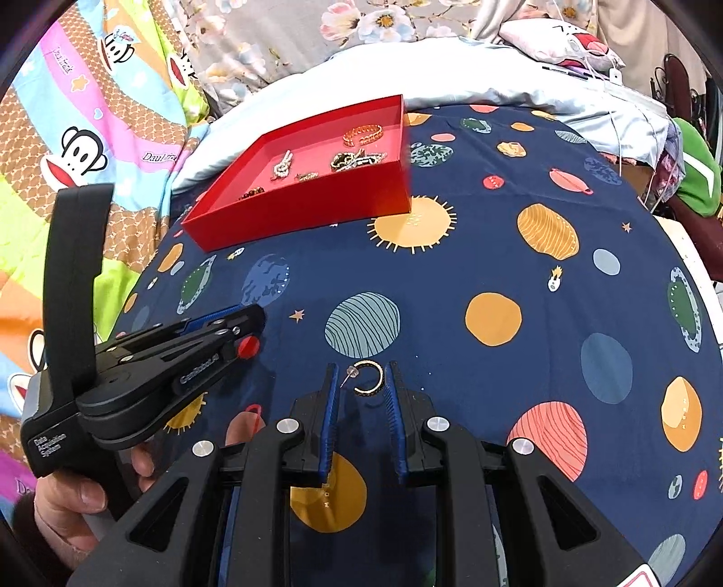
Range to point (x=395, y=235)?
0.208 m

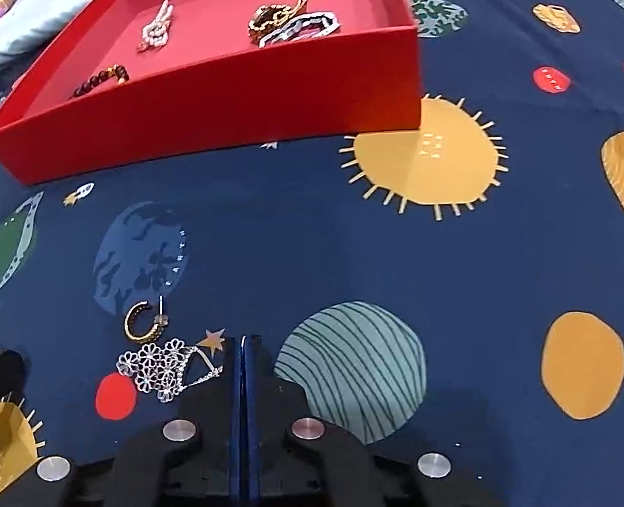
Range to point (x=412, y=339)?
0.124 m

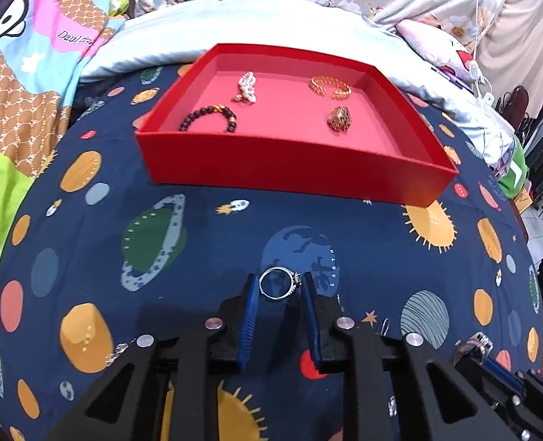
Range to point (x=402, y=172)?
0.142 m

